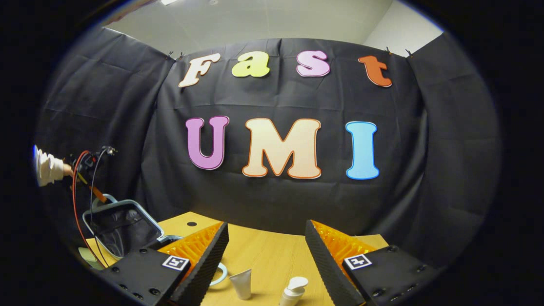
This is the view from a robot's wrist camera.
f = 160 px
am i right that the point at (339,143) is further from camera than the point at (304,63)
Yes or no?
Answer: no
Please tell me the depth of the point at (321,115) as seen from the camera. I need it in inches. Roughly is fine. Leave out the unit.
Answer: 28
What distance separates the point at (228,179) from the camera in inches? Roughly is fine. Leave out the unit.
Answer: 30
